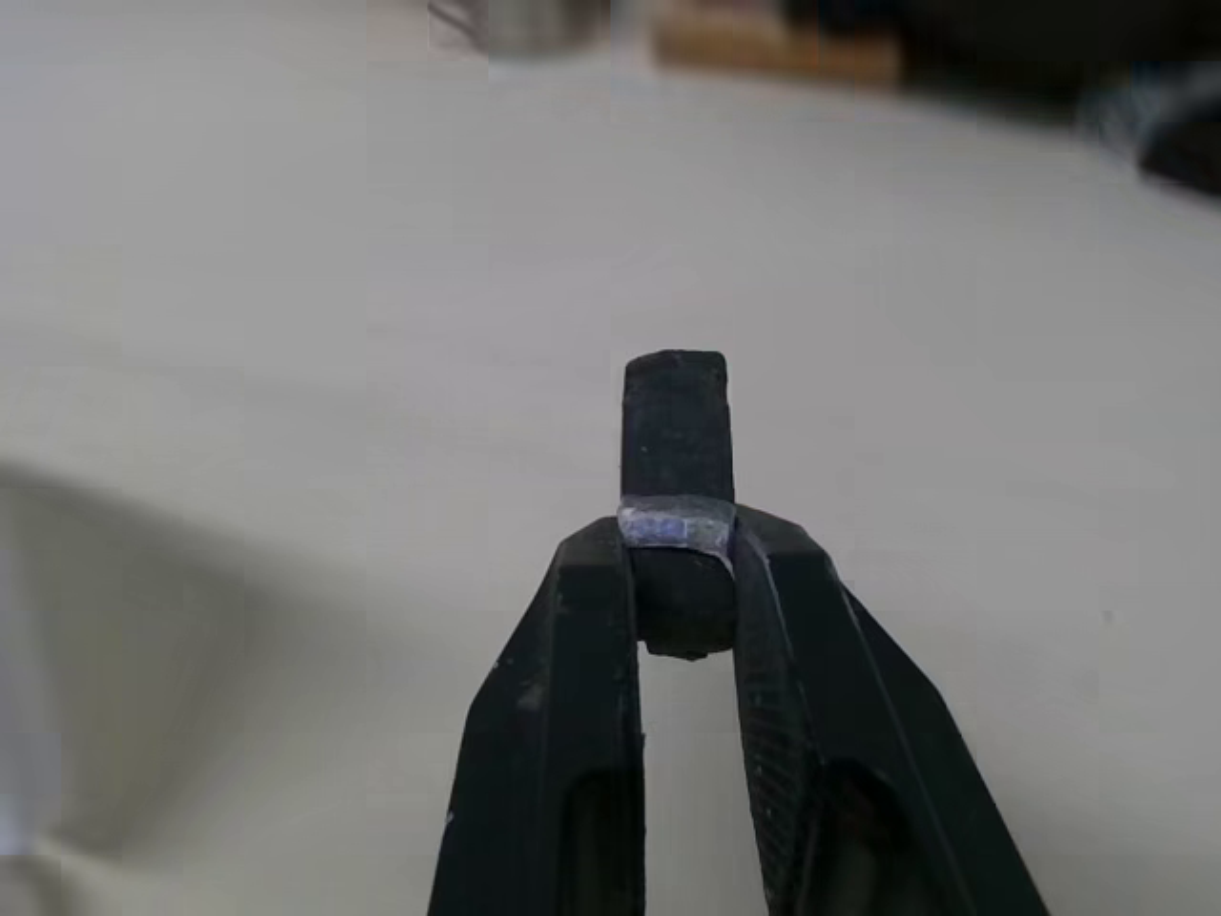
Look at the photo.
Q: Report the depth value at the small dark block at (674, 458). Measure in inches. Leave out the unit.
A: 3.8
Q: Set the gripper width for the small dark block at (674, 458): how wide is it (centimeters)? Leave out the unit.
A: 1.4
